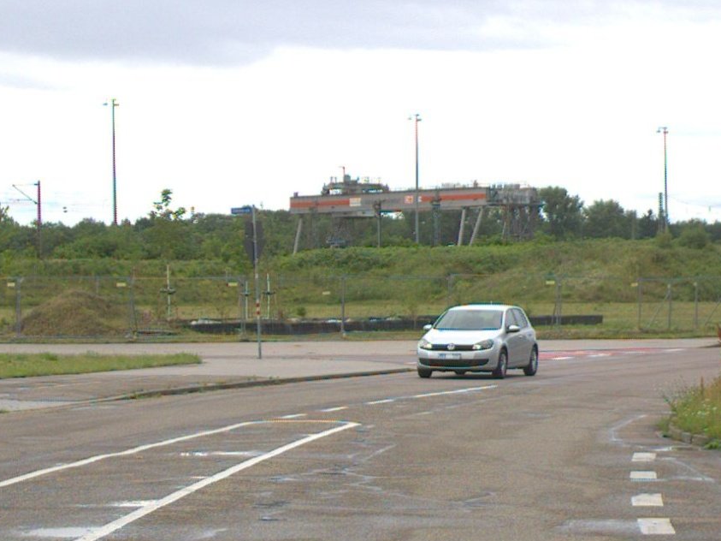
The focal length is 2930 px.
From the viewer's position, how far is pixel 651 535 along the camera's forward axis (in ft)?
67.0

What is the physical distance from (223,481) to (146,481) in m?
0.68

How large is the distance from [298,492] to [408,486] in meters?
1.14

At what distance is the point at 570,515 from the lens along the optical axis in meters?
22.3

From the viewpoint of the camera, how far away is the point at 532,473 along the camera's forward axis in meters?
27.0

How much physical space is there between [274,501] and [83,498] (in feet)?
5.07

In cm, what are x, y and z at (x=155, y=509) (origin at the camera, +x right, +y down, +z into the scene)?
(-157, 182, 2239)

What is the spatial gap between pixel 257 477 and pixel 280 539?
5.95m

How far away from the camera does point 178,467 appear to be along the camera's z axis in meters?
27.1

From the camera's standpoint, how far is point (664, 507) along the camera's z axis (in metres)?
23.4

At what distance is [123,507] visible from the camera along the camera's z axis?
22643 millimetres

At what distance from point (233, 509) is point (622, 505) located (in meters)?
3.35

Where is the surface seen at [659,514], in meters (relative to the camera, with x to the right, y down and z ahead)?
(2.29, 1.86, 22.43)

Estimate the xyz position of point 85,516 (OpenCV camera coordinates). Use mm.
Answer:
(-2047, 1818, 21758)

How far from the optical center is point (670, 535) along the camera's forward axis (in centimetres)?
2042

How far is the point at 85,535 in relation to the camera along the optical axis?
1998cm

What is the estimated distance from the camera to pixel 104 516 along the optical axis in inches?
856
